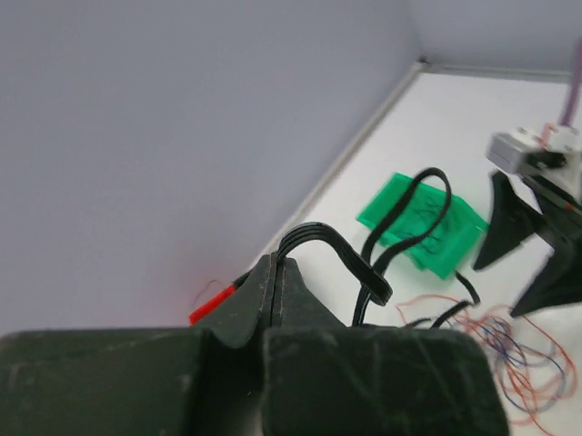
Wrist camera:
Compared with the surface at (181, 82), the surface at (326, 75) is farther from the lens by 17.9 centimeters.
Between the surface at (55, 166) and the surface at (132, 220), the lens is nearest to the surface at (55, 166).
The estimated depth of the surface at (466, 35) from the camera is 80.6 centimeters.
When the surface at (485, 57) and the surface at (17, 91) are compared by distance to the camera, the closer is the surface at (17, 91).
